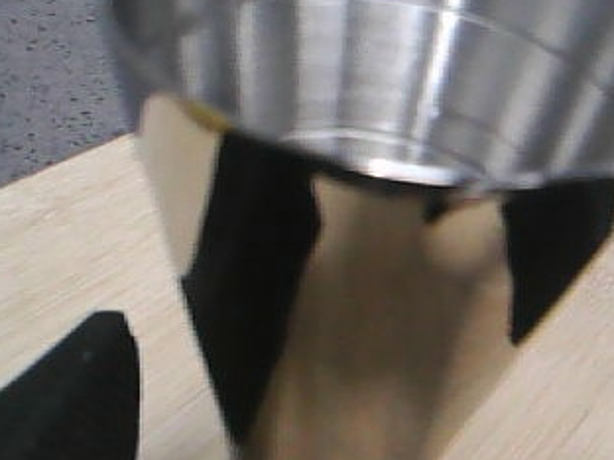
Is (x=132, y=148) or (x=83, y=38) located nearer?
(x=132, y=148)

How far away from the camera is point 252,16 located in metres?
0.087

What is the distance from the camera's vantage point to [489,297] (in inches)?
2.55

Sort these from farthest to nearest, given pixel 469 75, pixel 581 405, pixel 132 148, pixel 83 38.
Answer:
pixel 83 38
pixel 132 148
pixel 581 405
pixel 469 75

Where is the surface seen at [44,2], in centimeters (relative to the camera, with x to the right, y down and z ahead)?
(-9.6, -8.4, 36.2)

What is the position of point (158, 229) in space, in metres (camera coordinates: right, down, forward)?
(-0.035, -0.001, 0.236)

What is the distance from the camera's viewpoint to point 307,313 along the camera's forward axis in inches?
2.66

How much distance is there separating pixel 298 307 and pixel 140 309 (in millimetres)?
152

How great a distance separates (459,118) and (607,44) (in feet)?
0.054

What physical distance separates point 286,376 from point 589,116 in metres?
0.034

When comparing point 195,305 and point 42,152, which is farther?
point 42,152

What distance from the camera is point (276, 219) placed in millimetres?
62

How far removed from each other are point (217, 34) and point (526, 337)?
0.120ft

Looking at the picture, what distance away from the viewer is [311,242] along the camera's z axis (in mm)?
62

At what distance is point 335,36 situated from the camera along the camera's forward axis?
90 millimetres

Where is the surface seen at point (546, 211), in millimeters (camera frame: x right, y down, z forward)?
(15, -1, 59)

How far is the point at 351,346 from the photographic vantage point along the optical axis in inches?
2.73

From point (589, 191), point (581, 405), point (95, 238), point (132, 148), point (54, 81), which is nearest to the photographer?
point (589, 191)

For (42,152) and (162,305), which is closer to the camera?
(162,305)

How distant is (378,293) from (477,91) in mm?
34

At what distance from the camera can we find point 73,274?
0.221 meters

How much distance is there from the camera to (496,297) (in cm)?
6.5

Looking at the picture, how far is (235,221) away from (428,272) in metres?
0.013
